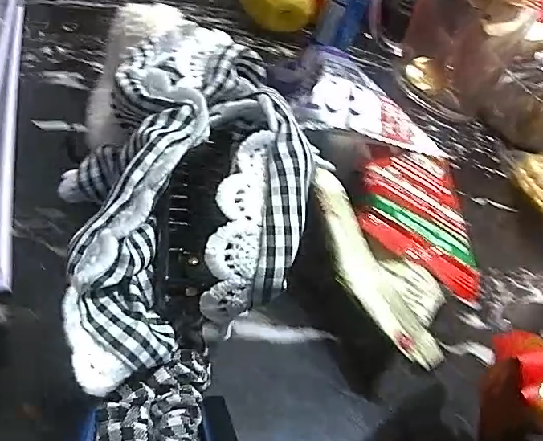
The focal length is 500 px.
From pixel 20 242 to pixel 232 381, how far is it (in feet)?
0.27

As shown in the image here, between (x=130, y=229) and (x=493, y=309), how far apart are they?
0.587 feet

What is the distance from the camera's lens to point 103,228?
10.3 centimetres

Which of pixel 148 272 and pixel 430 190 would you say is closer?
pixel 148 272

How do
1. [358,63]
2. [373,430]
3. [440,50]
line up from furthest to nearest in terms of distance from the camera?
[358,63]
[440,50]
[373,430]

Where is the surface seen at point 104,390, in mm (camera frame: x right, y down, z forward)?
(-35, 37, 97)

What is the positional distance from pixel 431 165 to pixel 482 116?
152 millimetres

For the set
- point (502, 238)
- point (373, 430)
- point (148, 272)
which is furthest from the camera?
point (502, 238)

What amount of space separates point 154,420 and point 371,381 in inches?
3.38

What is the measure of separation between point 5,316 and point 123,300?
0.05 metres

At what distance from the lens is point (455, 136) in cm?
32.4

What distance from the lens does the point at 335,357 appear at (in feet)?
0.53

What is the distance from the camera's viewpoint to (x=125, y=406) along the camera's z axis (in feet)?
0.33

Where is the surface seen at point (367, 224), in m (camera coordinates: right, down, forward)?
(0.036, 0.001, 0.180)

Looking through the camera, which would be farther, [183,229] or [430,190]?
[430,190]

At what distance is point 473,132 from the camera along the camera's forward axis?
1.132 ft

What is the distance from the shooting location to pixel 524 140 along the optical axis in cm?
35.4

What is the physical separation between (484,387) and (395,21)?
12.17 inches

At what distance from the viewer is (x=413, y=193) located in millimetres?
210

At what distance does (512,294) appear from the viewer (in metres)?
0.23

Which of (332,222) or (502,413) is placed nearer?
(502,413)

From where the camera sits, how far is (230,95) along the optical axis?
127 mm

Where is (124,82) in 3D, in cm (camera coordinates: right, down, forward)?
(-3.7, -3.7, 12.3)
